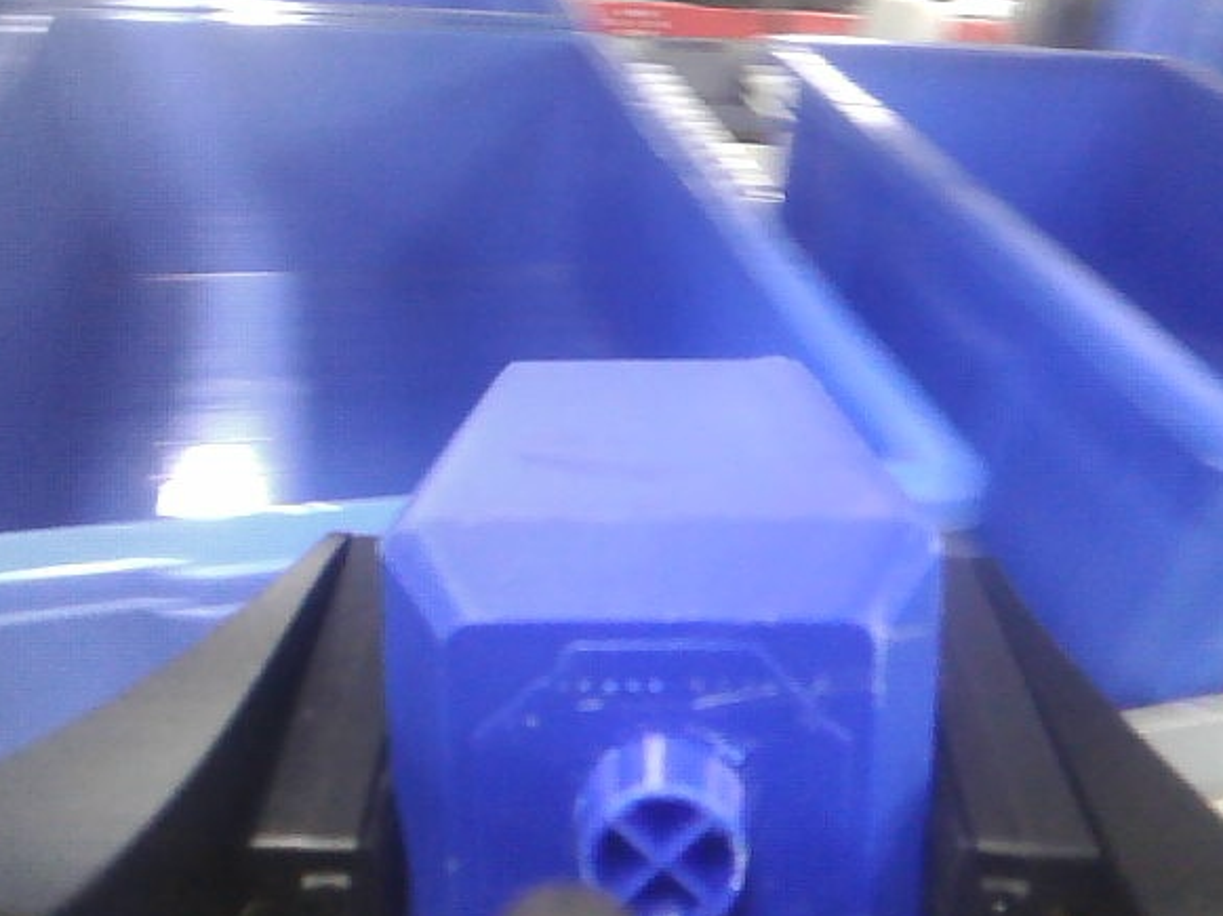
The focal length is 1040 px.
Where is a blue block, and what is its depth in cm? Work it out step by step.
Position in the image: (655, 527)
Endpoints: (386, 651), (937, 651)
Span in pixels = 937 - 386 = 551 px
True span ≈ 4.2 cm
Distance from the camera = focal length * true span / span in pixels = 1040 * 4.2 / 551 = 7.9 cm
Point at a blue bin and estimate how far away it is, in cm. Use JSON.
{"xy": [278, 274], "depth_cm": 71.0}
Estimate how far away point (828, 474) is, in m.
0.093
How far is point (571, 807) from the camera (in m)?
0.077
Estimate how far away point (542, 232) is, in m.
0.742
